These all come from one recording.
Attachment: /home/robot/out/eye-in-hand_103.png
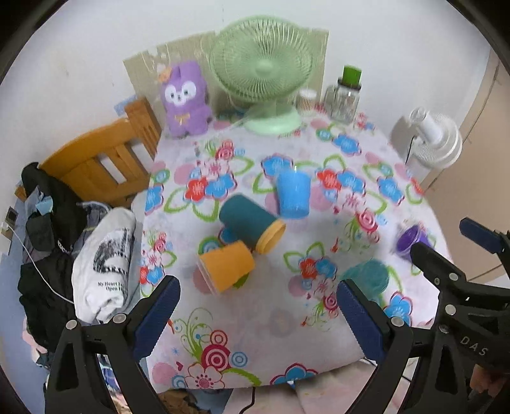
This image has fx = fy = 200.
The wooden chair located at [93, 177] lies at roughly 59.5cm from the camera.
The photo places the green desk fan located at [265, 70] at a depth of 29.3cm.
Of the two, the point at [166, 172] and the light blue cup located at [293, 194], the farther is the point at [166, 172].
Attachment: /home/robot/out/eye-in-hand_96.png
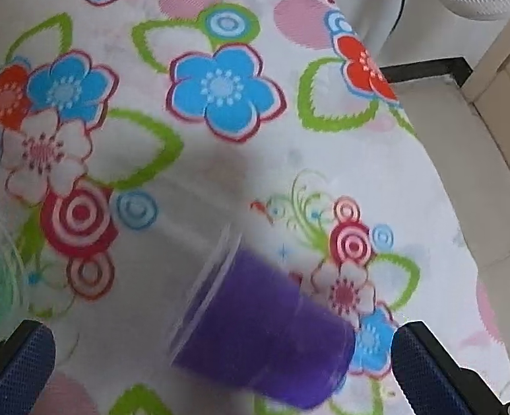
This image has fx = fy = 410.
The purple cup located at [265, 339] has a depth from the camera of 15.8cm.
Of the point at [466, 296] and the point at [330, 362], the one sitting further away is the point at [466, 296].
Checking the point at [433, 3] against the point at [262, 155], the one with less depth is the point at [262, 155].
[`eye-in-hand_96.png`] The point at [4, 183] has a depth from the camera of 23.3cm.
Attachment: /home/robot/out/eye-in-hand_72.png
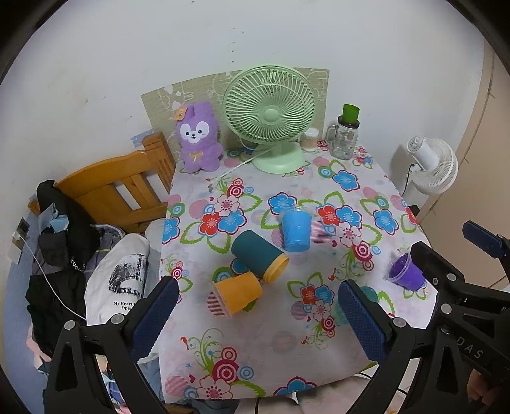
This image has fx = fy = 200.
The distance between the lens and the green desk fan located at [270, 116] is 38.1cm.
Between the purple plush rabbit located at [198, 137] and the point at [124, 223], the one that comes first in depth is the purple plush rabbit located at [198, 137].
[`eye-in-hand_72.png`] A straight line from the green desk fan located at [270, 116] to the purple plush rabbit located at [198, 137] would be 24.2cm long.
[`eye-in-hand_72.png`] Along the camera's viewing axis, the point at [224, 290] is 31.7cm out.
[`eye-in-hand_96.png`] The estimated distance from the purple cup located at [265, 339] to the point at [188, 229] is 9.7cm.
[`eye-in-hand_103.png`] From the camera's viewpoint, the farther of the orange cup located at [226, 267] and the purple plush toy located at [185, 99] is the purple plush toy.
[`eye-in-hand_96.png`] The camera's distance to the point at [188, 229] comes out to 23.5cm.
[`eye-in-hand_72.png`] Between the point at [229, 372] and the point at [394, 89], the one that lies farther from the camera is the point at [394, 89].
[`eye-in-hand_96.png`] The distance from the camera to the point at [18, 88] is 26.0cm.
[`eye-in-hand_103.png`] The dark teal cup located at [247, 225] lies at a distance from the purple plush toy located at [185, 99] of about 38.8cm.
